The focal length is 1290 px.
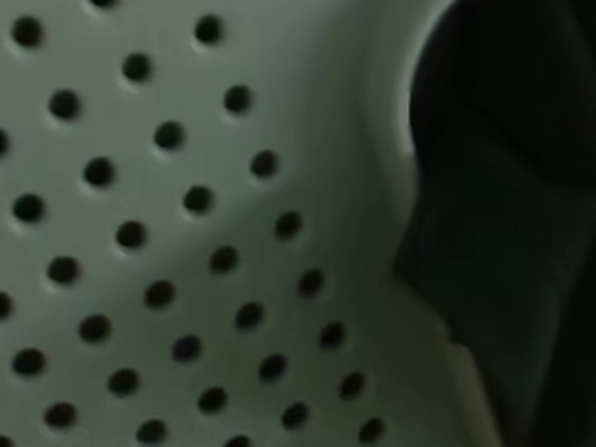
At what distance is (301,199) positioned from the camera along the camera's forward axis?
0.567 ft

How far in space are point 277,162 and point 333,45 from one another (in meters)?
0.016

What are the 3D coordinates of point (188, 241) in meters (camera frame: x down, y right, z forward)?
(0.002, -0.014, 0.170)

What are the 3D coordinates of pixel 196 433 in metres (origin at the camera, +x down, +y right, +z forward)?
(0.030, -0.014, 0.184)

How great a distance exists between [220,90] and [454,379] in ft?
0.203

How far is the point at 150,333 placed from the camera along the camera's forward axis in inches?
6.84

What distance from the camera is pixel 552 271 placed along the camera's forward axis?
0.159m

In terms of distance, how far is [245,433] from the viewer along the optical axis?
18.8 cm

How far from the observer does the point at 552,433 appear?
18.0 centimetres

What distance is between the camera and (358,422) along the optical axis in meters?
0.196

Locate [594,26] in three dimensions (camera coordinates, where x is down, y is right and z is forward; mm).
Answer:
(-24, 36, 166)

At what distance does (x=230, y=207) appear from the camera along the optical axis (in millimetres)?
170

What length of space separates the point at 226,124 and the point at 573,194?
0.141ft

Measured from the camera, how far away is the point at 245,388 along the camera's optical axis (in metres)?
0.184

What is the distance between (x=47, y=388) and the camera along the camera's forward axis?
171 mm

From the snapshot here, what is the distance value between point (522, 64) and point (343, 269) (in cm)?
3.6

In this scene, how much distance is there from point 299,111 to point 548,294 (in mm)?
38
